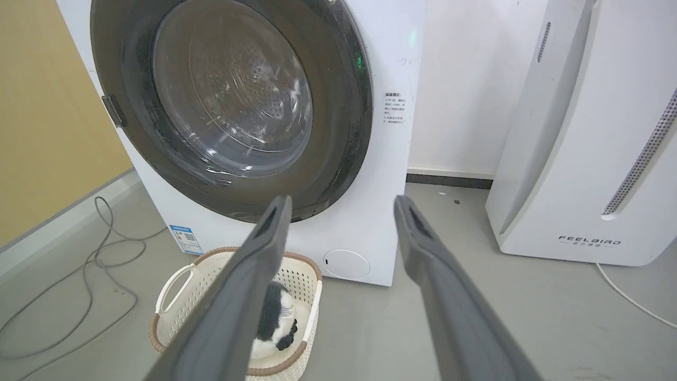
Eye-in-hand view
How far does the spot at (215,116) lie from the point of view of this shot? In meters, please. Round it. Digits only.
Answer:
0.52
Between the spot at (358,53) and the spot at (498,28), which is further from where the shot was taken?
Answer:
spot at (498,28)
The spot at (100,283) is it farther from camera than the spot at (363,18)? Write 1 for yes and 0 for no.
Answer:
1
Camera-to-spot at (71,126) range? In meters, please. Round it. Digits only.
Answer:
0.88
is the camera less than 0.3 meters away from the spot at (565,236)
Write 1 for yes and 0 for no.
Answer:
0
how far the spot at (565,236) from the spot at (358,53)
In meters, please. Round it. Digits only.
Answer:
0.69
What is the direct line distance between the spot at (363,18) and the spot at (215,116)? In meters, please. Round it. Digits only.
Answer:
0.35
